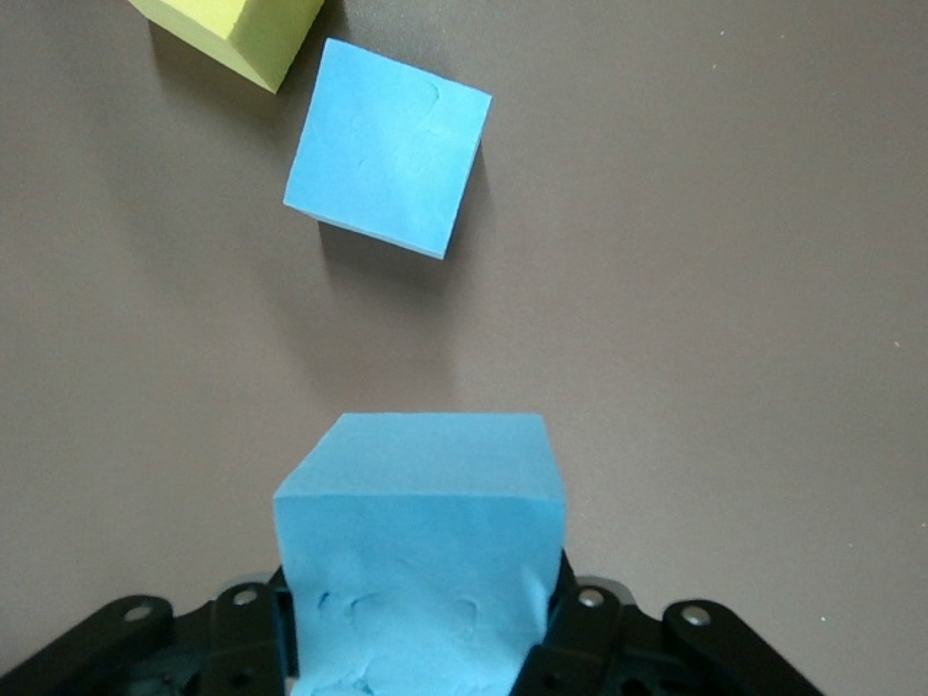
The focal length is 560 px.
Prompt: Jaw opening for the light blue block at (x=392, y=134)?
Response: 5.9 centimetres

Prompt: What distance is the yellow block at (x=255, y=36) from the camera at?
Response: 20.6 centimetres

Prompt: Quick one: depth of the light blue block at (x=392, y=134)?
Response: 19.9 centimetres

